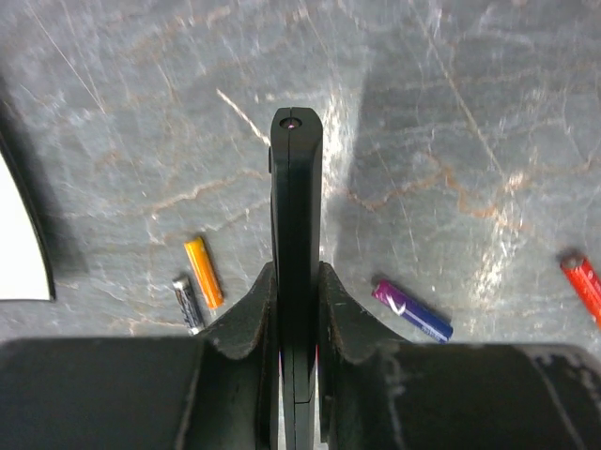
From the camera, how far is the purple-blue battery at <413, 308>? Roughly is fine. 0.18 m.
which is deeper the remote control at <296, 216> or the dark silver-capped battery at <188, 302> The dark silver-capped battery is more distant.
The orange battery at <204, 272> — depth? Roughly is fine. It's roughly 0.21 m from the lens.
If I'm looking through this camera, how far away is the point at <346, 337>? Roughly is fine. Estimated at 0.08 m.
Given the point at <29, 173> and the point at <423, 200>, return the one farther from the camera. The point at <29, 173> is further away.
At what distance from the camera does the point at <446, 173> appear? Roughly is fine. 0.16 m from the camera.
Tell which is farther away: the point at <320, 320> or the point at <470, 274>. Probably the point at <470, 274>.
